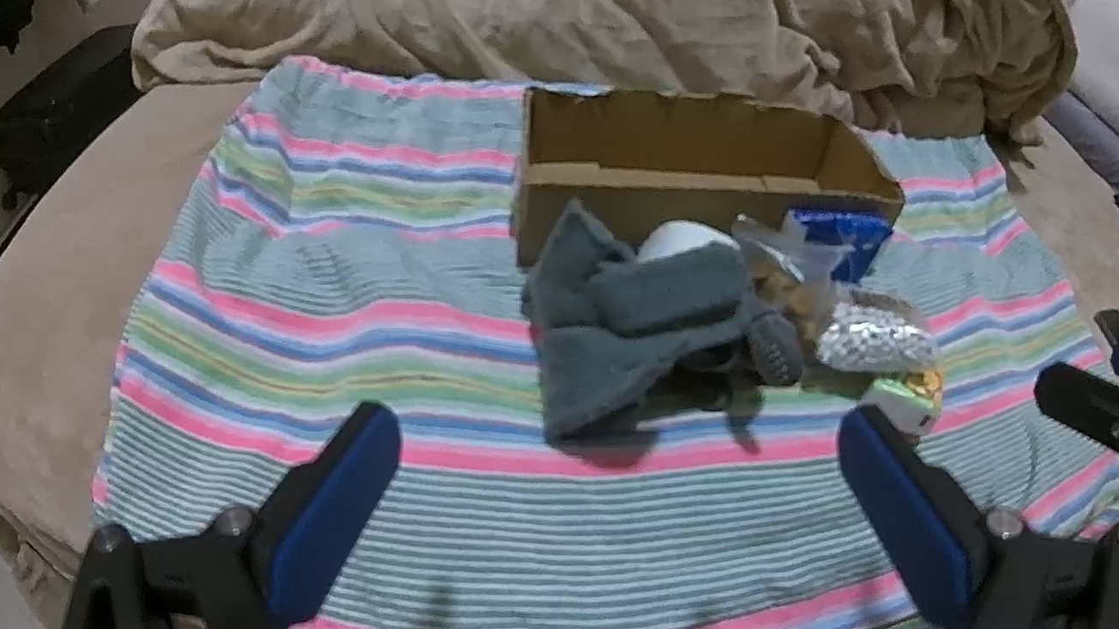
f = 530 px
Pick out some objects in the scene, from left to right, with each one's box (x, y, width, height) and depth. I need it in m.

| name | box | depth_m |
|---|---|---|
| cardboard box | [512, 89, 392, 177] | 0.413 |
| gray cloth | [524, 201, 244, 239] | 0.233 |
| clear plastic bag | [731, 216, 111, 130] | 0.294 |
| blue snack bag | [784, 209, 108, 74] | 0.311 |
| clear plastic bag | [816, 285, 125, 89] | 0.263 |

